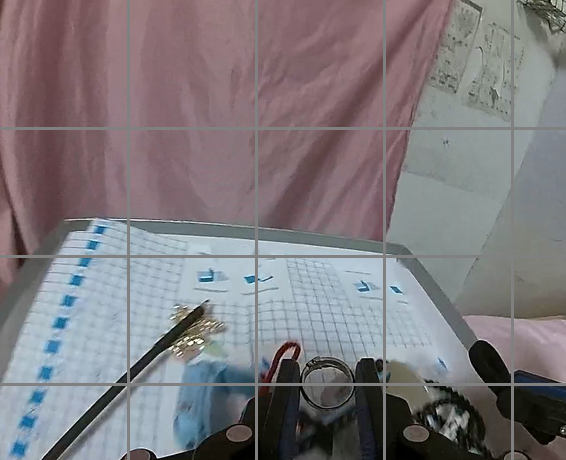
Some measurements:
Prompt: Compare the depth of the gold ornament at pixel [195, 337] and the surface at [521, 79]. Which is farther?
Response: the surface at [521, 79]

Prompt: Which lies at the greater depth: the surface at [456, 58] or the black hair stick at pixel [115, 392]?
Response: the surface at [456, 58]

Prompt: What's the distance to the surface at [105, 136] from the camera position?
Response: 62.3 cm

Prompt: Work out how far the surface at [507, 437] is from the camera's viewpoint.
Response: 16.8 cm

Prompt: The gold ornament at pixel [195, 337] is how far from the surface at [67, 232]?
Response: 16.1 cm

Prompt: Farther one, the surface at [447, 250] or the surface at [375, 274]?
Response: the surface at [447, 250]

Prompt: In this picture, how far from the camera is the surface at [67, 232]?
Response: 25.6 cm

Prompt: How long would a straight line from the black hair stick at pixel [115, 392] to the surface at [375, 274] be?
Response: 26.1 cm

